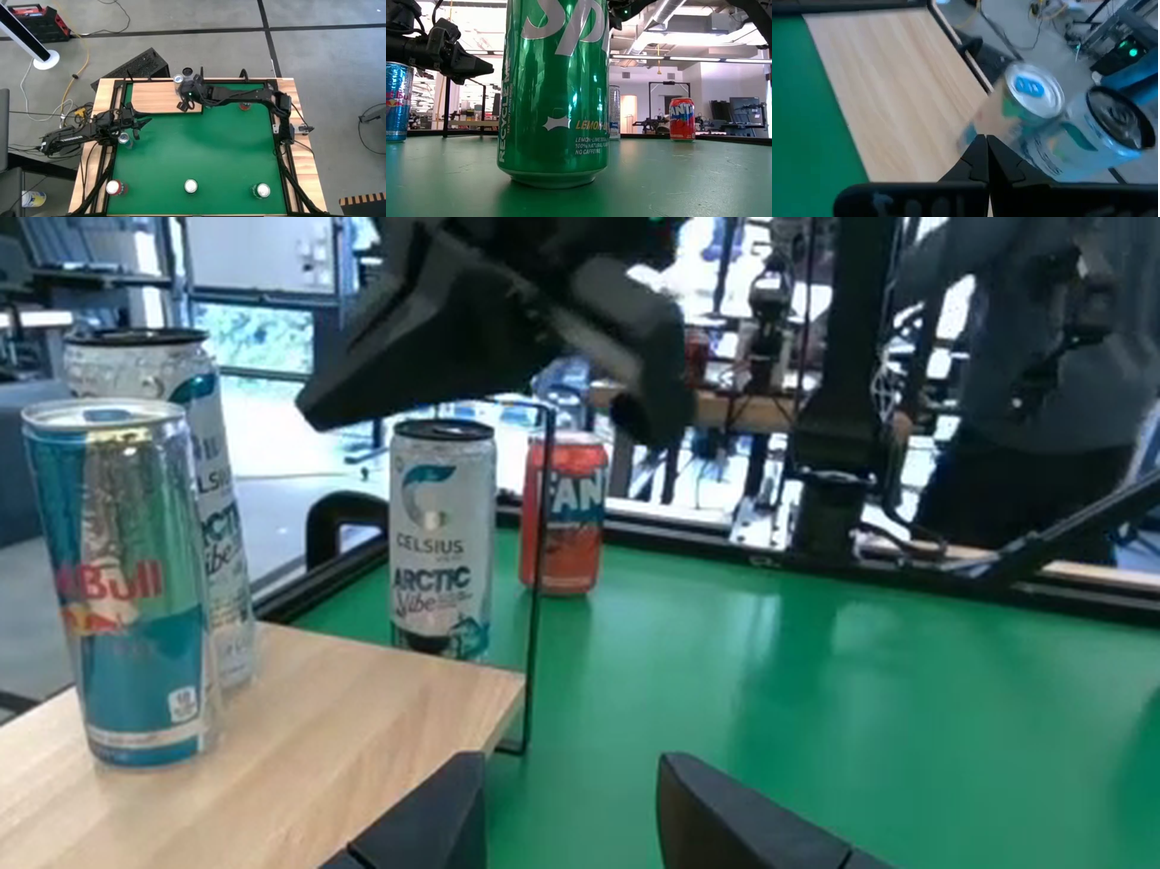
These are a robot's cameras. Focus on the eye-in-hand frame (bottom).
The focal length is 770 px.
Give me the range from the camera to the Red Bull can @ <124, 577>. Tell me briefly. The depth of the Red Bull can @ <124, 577> is 27.9 cm.
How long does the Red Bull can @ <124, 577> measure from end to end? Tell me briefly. The real-world length of the Red Bull can @ <124, 577> comes to approximately 14.2 cm.
